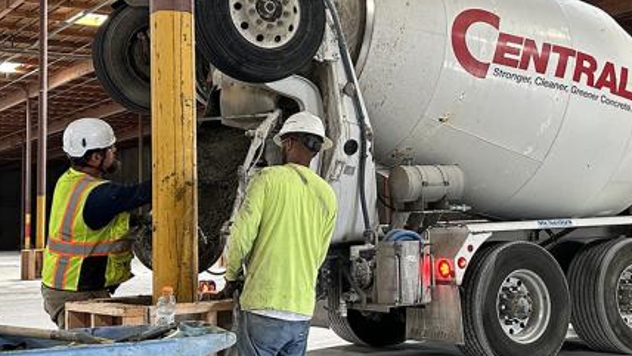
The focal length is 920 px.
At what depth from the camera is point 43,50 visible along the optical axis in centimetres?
2193

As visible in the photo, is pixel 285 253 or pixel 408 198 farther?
pixel 408 198

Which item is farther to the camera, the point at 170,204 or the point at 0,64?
the point at 0,64

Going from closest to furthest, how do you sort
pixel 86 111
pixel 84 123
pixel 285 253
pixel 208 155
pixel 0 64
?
pixel 285 253, pixel 84 123, pixel 208 155, pixel 0 64, pixel 86 111

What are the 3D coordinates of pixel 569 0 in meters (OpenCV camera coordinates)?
(2.38, -1.66, 8.53)

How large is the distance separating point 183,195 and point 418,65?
308 cm

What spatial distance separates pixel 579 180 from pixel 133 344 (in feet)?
19.1

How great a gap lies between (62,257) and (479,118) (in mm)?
3674

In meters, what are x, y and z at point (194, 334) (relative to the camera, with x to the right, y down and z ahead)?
(-0.50, 0.65, 3.88)

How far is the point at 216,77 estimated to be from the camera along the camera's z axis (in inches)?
272

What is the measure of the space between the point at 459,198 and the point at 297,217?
365 cm

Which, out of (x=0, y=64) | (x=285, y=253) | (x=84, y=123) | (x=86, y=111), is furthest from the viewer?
(x=86, y=111)

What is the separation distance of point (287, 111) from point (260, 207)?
2.22 m

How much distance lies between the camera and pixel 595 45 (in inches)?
330

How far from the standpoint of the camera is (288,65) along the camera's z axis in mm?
6228

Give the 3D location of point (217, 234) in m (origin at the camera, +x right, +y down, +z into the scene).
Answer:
(-0.69, 0.39, 6.59)

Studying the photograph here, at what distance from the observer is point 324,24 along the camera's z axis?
640cm

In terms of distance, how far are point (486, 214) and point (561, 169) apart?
2.61ft

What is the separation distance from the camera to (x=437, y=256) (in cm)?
724

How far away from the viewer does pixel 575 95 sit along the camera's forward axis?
8128mm

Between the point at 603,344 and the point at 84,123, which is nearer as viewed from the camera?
the point at 84,123

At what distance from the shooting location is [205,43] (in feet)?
19.7

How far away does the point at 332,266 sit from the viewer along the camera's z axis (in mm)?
7477
